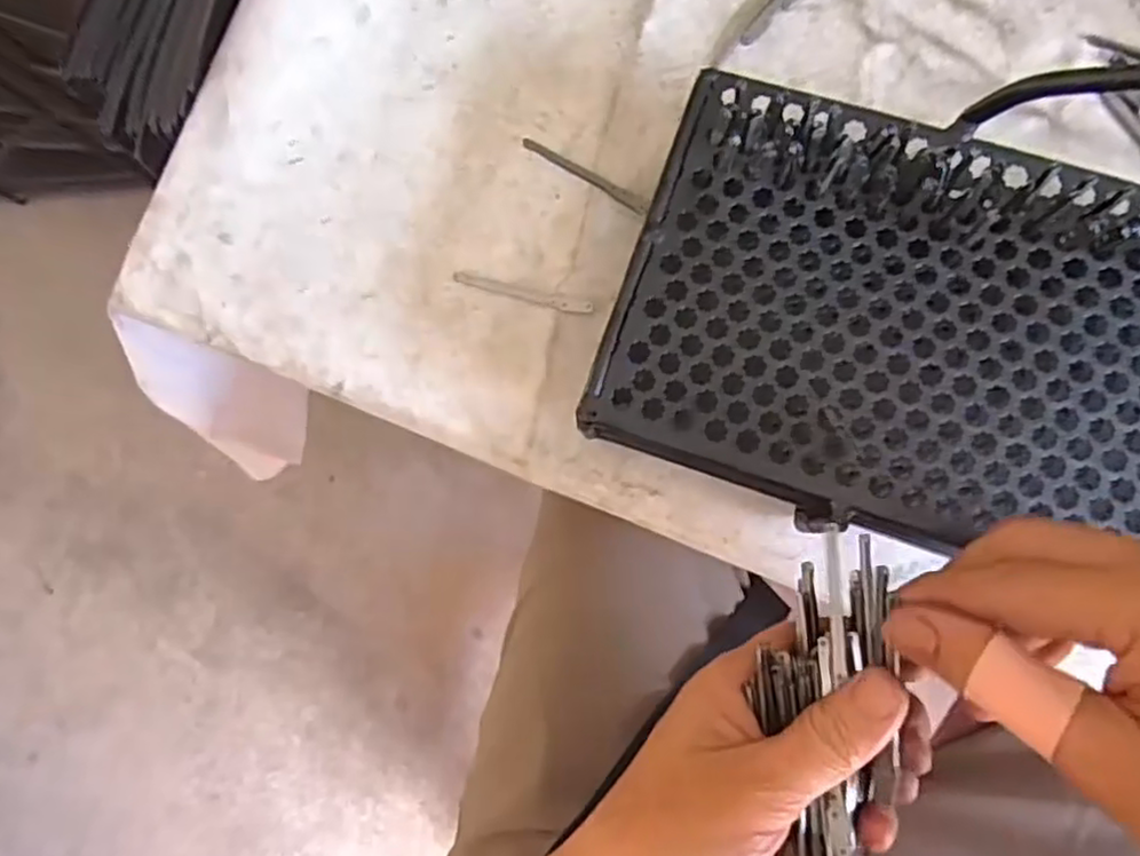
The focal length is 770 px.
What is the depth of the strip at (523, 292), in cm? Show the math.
Edge pixels: (453, 275), (593, 310)
Actual size ≈ 6.5 cm
Size in pixels = sqrt((593 - 453)^2 + (310 - 275)^2) = 144 px
Depth = focal length * actual size / size in pixels = 770 * 6.5 / 144 = 34.8 cm
